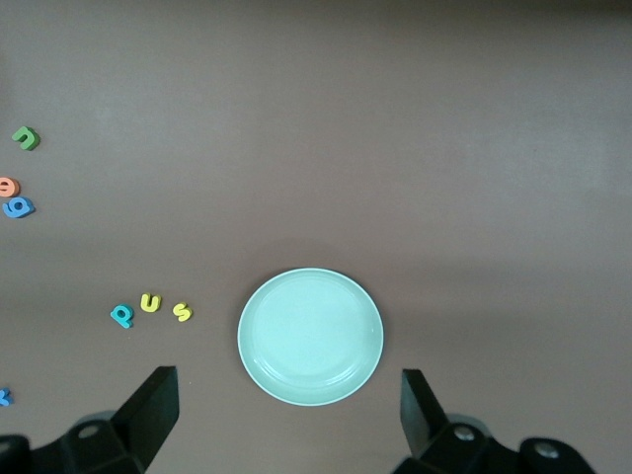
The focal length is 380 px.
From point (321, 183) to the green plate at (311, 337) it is 21.5 centimetres.
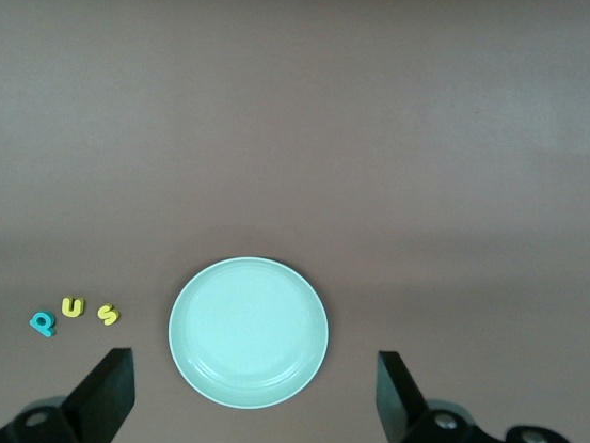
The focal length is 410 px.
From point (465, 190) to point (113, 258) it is 45.5 centimetres.
